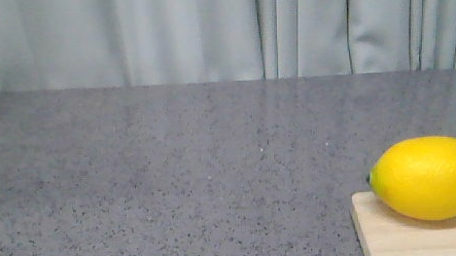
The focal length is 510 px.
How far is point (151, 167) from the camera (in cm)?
52.7
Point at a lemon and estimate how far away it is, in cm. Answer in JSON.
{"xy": [431, 178], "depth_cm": 36.9}
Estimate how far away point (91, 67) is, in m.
0.691
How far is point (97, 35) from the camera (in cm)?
66.7
